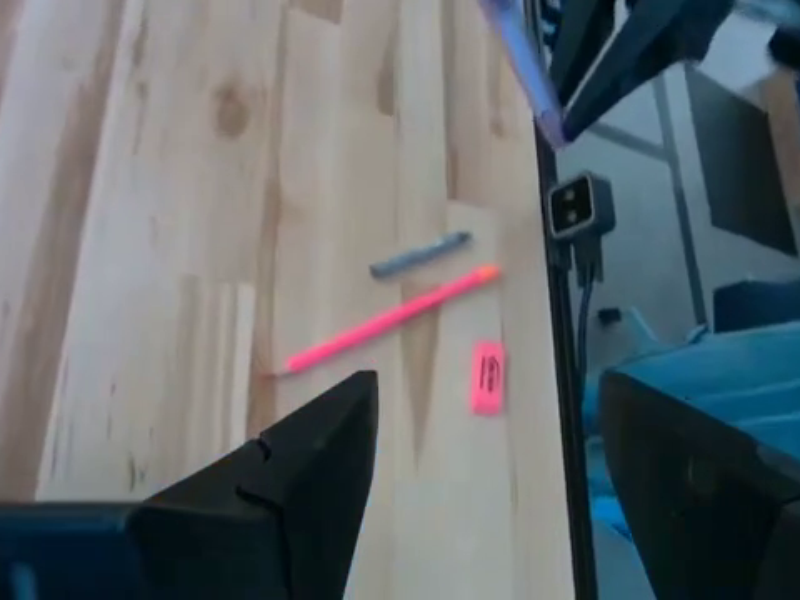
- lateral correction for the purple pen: Right
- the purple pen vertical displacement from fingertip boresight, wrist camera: 6 cm up
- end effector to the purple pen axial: 14 cm
